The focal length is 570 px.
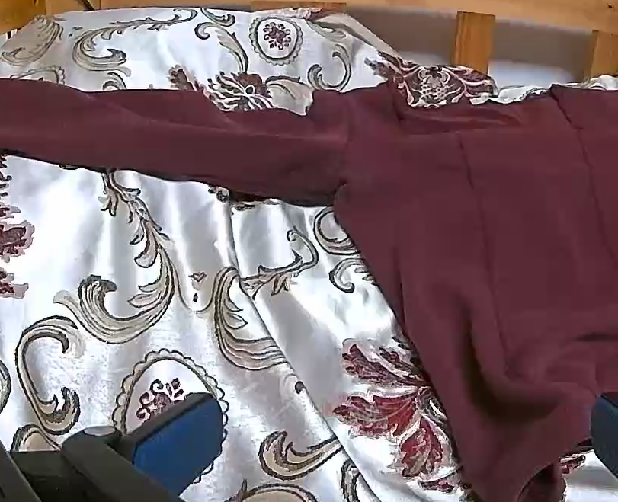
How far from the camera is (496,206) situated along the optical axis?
46.8 cm

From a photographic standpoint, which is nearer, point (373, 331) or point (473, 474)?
point (473, 474)

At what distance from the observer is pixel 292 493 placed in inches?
9.39

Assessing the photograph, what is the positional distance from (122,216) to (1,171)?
103mm

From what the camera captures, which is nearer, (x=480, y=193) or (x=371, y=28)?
(x=480, y=193)

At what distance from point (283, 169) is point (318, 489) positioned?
0.288 meters

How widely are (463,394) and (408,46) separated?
532mm

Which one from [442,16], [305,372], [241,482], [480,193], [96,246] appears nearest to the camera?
[241,482]

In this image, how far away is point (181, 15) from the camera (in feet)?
1.889

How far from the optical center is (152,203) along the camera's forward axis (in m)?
0.405

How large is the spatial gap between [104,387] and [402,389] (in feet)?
0.541

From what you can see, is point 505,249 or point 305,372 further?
point 505,249

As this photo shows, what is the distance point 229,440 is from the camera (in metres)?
0.272

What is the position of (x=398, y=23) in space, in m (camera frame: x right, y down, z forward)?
(0.106, -0.292, 0.684)

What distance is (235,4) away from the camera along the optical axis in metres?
0.670

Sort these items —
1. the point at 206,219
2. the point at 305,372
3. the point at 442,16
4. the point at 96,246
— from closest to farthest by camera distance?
the point at 305,372 → the point at 96,246 → the point at 206,219 → the point at 442,16

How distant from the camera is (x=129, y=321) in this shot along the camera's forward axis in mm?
328

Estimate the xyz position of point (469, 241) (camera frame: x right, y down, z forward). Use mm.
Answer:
(124, -8, 434)

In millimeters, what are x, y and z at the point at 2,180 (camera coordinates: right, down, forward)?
(-223, -50, 366)

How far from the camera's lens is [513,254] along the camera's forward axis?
0.425m

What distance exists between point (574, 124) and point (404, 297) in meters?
0.361

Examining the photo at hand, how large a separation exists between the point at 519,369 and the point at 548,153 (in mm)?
290

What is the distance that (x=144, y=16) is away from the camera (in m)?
0.560
